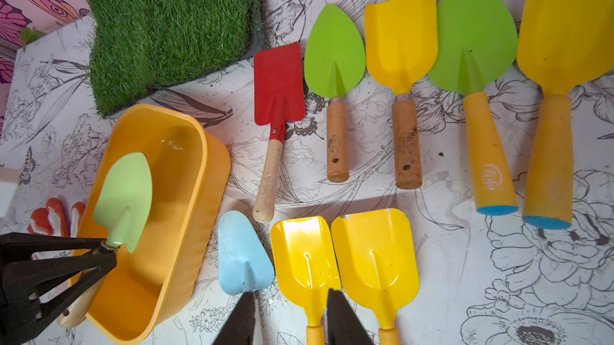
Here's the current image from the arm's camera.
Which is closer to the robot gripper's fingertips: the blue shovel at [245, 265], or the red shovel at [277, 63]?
The blue shovel

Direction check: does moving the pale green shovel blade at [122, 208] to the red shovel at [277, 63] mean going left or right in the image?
Right

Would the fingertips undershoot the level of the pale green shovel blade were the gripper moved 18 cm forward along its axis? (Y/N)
N

